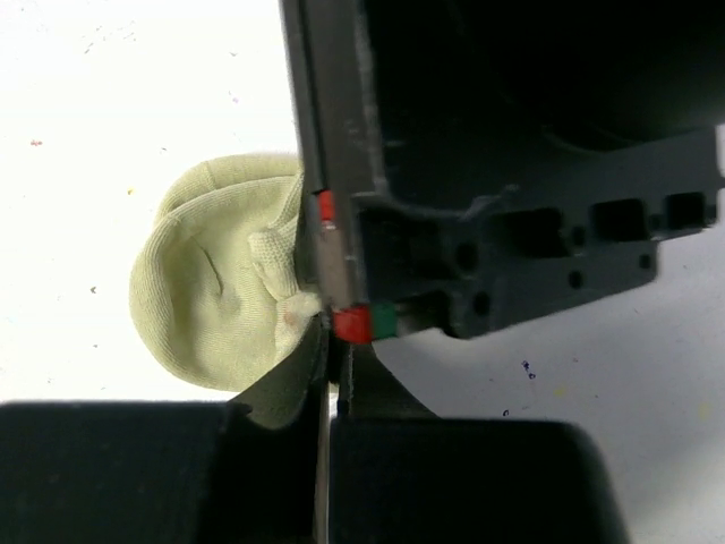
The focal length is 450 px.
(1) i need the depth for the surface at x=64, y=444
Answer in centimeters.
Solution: 3.1 cm
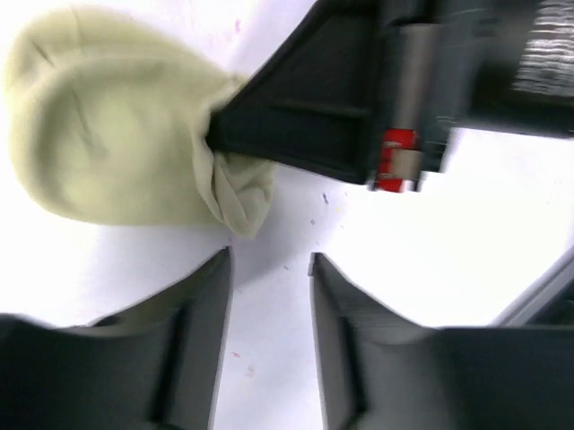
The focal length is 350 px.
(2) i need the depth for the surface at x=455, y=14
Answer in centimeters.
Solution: 9.2 cm
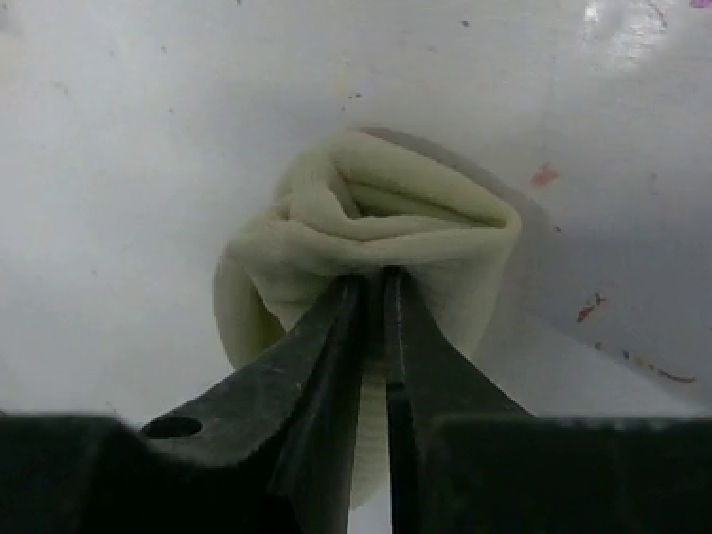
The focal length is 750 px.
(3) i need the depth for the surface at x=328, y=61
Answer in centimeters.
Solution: 15.2 cm
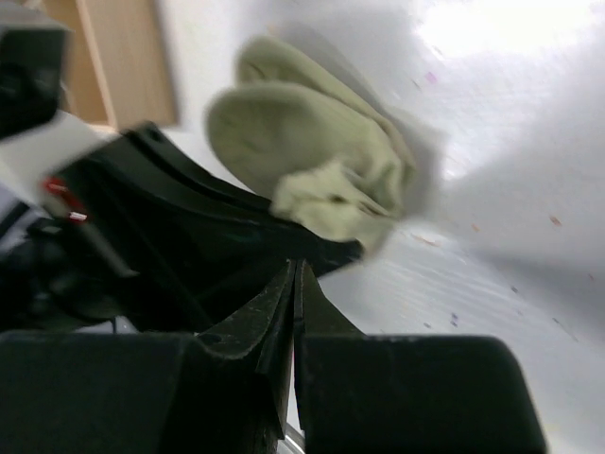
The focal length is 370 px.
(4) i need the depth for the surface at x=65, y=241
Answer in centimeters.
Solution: 14.5 cm
